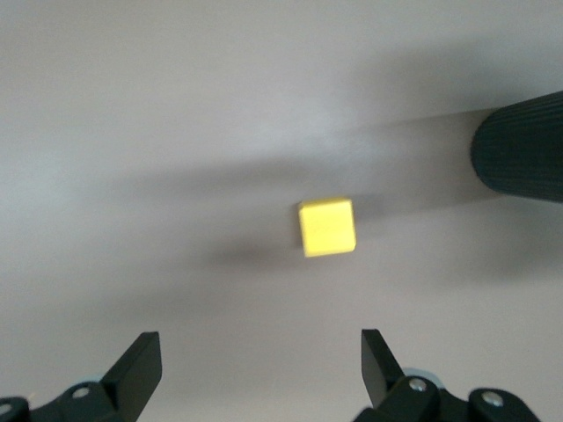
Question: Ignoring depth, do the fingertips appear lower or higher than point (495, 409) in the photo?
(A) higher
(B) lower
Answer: A

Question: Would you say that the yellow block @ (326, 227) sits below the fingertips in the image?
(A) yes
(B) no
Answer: B

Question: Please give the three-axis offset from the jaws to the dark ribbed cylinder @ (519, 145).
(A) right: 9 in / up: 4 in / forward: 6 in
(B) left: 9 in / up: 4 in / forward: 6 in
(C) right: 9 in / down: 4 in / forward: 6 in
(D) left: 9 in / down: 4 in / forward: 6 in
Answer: A

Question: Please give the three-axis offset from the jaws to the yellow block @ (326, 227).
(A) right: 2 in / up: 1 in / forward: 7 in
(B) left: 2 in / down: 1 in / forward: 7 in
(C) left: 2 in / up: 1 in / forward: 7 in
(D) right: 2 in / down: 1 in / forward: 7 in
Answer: A

